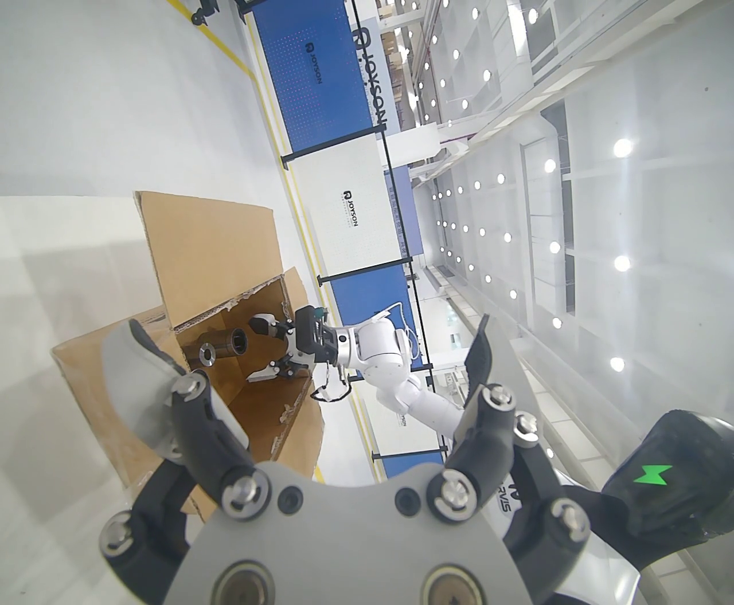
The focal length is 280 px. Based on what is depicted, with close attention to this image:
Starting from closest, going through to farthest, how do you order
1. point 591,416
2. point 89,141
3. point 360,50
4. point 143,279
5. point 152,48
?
point 143,279 < point 89,141 < point 152,48 < point 360,50 < point 591,416

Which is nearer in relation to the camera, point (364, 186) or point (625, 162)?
point (364, 186)

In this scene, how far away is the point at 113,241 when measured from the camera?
0.362 metres

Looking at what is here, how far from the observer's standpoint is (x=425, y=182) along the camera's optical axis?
7562 mm

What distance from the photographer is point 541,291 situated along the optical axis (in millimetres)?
5720

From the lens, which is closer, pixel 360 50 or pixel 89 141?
pixel 89 141

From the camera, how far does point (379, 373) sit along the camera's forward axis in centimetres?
51.3

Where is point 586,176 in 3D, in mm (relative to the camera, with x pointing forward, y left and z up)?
(4238, -3847, 2147)

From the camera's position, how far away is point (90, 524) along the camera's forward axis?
0.262 metres

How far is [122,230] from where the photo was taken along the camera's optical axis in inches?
14.93

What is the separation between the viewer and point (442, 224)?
25.496 feet

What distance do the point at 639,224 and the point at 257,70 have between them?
210.61 inches

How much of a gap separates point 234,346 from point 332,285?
2.887 metres

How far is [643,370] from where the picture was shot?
3.898 meters

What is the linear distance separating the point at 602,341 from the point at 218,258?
6.235 meters

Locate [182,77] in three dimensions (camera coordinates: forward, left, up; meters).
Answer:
(1.531, 1.006, 1.376)

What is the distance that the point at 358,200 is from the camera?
2960 mm

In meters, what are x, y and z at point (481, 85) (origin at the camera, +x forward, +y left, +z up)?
(5.558, -2.791, 4.735)

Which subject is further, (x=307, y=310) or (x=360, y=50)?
(x=360, y=50)

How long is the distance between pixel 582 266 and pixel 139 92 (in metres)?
6.150

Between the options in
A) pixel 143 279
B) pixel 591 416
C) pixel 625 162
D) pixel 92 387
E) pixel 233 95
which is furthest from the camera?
pixel 591 416

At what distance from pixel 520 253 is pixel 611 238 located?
1.974 metres

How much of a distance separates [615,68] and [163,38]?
557.7 centimetres
